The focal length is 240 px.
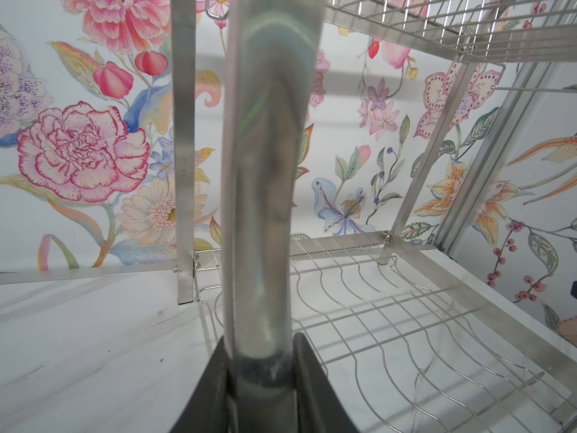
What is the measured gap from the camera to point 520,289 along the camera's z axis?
0.548 m

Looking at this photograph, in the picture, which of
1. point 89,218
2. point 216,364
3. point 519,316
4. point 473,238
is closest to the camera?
point 216,364

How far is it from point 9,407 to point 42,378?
26 mm

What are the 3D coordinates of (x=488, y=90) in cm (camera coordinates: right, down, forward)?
(38.9, -23.2, 51.6)

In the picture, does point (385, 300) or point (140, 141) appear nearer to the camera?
point (140, 141)

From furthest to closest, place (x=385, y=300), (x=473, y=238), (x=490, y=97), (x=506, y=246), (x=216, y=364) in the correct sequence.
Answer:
(x=473, y=238) > (x=506, y=246) > (x=490, y=97) > (x=385, y=300) > (x=216, y=364)

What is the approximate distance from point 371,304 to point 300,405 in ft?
1.180

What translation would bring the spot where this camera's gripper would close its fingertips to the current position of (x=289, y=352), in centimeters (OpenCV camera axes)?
(1.1, -1.1, -2.2)

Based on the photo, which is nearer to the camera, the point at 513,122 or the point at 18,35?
the point at 18,35

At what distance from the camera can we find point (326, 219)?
1.741 ft

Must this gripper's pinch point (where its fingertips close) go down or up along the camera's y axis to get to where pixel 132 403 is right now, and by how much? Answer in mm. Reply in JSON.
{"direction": "down", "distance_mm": 117}

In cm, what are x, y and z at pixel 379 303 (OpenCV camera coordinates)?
(14.2, 13.0, 41.0)

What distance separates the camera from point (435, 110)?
499 mm

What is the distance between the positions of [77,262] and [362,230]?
0.559 meters

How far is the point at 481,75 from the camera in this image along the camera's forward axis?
495 millimetres

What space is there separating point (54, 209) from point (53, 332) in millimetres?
165

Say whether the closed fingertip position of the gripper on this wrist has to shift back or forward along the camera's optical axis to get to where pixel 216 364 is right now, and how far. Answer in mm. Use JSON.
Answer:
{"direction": "back", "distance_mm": 19}

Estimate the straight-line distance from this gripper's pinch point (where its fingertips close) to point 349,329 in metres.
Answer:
0.288

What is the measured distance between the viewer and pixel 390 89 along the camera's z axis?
445mm

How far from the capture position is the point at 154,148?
341mm

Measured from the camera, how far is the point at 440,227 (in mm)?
661

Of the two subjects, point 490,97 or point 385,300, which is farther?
point 490,97

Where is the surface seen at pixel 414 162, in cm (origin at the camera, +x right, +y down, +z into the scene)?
(26.4, -10.8, 54.5)

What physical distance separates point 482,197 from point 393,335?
1.376 ft

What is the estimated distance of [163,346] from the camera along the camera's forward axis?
27.1 cm

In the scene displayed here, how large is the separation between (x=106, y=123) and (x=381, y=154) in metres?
0.478

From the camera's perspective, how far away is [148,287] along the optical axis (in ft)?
1.106
